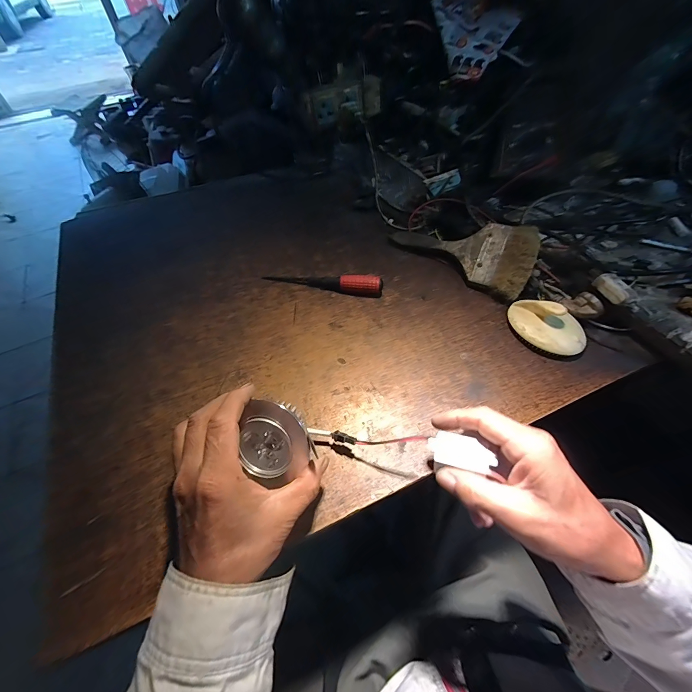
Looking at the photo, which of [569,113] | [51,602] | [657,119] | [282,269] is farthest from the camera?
[569,113]

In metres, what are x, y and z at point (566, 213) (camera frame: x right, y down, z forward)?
(0.358, -0.216, 0.532)

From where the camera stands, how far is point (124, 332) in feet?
1.342

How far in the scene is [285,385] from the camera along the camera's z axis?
37.1 centimetres

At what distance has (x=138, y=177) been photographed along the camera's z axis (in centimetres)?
168.9

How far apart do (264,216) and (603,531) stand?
0.607m

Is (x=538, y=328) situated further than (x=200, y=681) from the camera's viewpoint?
Yes

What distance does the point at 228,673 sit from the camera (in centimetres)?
20.5

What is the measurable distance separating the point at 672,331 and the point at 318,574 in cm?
58.5

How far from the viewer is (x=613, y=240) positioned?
486 millimetres

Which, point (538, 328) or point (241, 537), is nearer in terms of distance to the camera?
point (241, 537)

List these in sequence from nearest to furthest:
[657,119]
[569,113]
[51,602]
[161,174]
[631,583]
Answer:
[631,583] < [51,602] < [657,119] < [569,113] < [161,174]

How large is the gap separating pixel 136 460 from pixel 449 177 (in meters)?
0.615

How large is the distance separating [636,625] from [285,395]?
340 mm

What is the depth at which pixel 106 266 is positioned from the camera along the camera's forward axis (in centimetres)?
48.0

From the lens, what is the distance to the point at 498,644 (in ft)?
1.424

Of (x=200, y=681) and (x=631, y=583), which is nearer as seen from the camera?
(x=200, y=681)

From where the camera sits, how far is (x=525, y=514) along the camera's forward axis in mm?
228

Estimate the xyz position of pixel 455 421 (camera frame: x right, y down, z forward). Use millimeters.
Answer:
(94, 65, 281)

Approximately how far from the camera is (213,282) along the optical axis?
1.535 ft

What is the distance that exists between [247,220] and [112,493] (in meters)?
0.455

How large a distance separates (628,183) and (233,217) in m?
0.672

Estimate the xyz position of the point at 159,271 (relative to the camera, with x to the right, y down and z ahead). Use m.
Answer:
(-0.277, -0.110, 0.484)
